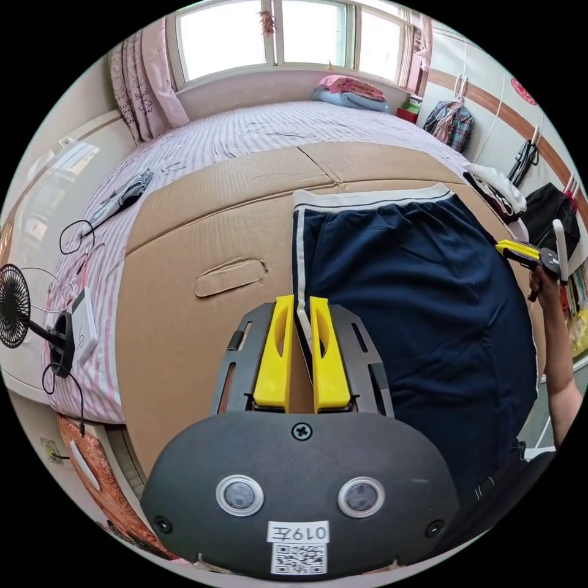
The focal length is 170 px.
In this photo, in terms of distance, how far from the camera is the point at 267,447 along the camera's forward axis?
4.2cm

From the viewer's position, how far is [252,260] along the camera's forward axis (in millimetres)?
261

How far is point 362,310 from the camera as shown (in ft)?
0.71

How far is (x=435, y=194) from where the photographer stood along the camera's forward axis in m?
0.32

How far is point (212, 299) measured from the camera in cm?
23.5

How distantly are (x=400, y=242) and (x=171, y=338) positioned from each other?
399 millimetres

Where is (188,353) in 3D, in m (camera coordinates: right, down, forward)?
(-0.150, 0.075, 0.206)

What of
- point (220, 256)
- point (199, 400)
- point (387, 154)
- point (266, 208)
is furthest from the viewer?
point (387, 154)

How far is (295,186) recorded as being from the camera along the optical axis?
33.3 centimetres

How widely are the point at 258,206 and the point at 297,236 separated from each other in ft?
0.44

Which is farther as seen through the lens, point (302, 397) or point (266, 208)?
point (266, 208)

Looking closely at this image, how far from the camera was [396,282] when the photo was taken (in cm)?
23.1

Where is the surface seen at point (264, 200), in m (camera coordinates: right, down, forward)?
(-0.064, -0.201, 0.317)

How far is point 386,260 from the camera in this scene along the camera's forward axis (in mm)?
245

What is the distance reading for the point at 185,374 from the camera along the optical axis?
0.637 feet

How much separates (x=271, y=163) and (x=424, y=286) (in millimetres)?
465

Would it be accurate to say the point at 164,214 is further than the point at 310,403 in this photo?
Yes

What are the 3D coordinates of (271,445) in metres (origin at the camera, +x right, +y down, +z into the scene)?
(-0.008, 0.046, 0.042)

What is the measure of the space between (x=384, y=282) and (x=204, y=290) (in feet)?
0.88

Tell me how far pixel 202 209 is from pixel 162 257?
13.4 centimetres

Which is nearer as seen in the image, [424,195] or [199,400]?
[199,400]

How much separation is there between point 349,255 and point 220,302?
20.1 centimetres

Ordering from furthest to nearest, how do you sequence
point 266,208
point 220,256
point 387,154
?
point 387,154
point 266,208
point 220,256
